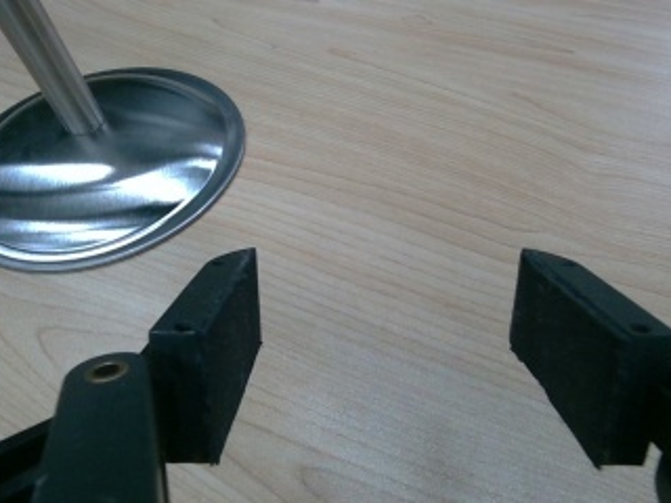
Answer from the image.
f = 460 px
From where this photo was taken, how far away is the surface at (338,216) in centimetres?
20.8

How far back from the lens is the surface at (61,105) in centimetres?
21.1

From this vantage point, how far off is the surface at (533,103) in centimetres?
25.0

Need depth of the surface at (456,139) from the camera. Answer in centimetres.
23.5

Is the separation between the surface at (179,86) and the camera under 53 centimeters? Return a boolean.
true

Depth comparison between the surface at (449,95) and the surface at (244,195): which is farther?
surface at (449,95)

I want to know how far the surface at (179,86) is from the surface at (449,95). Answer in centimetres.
15.4

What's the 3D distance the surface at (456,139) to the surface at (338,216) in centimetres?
8.0

